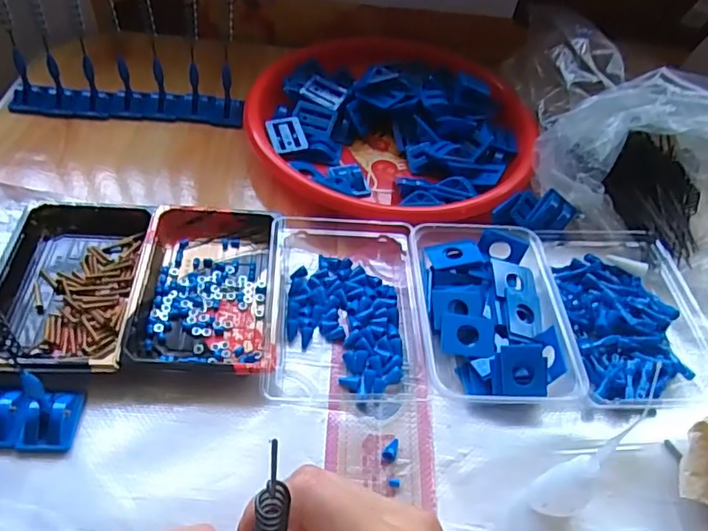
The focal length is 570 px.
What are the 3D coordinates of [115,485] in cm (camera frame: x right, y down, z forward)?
(-15.2, 13.9, 36.4)

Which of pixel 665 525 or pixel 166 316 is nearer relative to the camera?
pixel 665 525

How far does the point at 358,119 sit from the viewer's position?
0.615 metres

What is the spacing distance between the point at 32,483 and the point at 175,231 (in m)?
0.223

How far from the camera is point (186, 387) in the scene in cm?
41.6

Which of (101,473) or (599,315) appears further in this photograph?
(599,315)

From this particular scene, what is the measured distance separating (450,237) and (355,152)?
0.169 m

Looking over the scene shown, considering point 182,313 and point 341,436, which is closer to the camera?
point 341,436

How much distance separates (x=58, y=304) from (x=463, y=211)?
0.348m

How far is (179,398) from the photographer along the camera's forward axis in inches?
16.18

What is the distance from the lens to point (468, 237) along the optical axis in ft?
1.637

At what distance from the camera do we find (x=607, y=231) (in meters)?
0.543

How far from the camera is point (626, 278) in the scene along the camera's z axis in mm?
509

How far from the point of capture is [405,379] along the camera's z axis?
1.428 feet

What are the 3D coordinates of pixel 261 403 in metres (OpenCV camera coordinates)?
(-0.067, 0.099, 0.410)

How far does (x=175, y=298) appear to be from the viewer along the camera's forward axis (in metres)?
0.458

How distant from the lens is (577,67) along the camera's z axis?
0.576m

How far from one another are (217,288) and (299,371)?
4.00 inches

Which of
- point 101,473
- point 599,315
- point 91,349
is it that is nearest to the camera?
point 101,473

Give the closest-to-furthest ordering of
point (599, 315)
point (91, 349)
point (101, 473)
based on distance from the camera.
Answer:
point (101, 473) < point (91, 349) < point (599, 315)

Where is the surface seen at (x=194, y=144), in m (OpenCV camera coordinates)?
(-0.170, -0.129, 0.613)

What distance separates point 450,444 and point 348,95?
392 millimetres

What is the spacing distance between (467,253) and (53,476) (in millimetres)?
345
